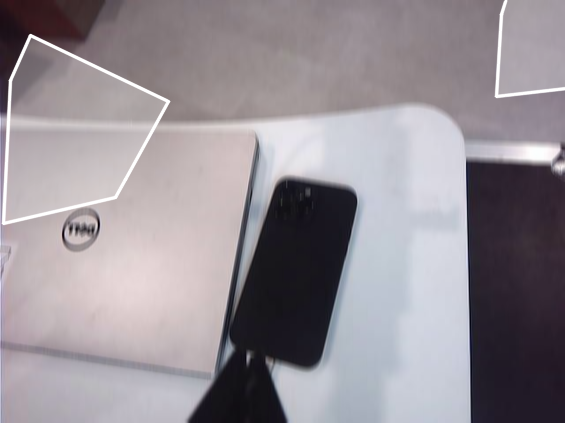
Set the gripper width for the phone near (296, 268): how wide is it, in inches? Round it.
3
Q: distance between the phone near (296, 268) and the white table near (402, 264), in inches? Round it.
4
